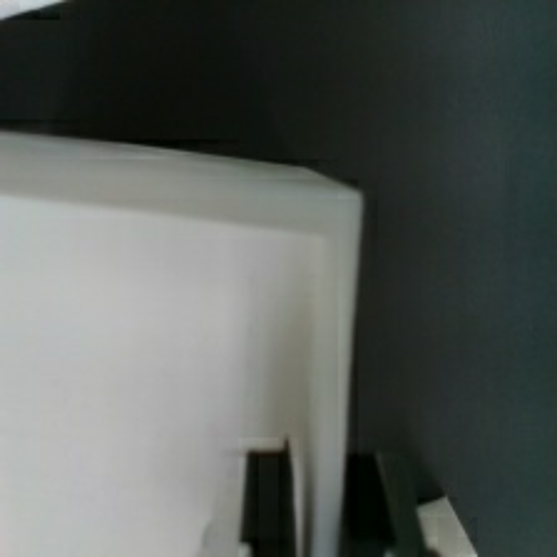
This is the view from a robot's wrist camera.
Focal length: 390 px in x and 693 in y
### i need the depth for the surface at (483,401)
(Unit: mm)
193 mm

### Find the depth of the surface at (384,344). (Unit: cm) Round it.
19 cm

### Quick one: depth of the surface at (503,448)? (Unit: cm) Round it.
20 cm

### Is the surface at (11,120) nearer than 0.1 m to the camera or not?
No

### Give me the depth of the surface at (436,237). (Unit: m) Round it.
0.19 m

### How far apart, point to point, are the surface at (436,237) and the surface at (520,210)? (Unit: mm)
41 mm

